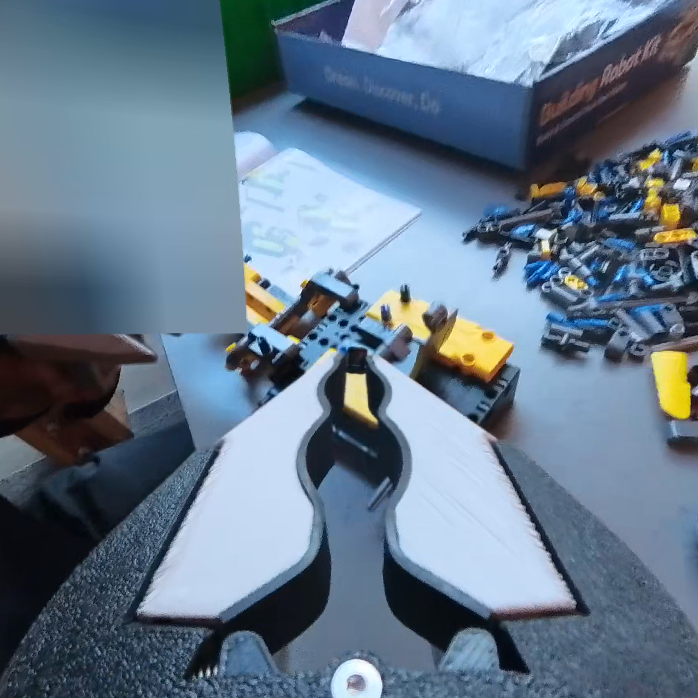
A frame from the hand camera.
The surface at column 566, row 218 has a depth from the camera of 30.2 centimeters.
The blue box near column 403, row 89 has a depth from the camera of 39.0 centimeters.
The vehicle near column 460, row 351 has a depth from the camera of 20.5 centimeters.
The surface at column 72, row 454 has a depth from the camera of 109.6 centimeters.
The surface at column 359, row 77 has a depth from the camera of 42.5 centimeters.
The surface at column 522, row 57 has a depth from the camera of 38.9 centimeters.
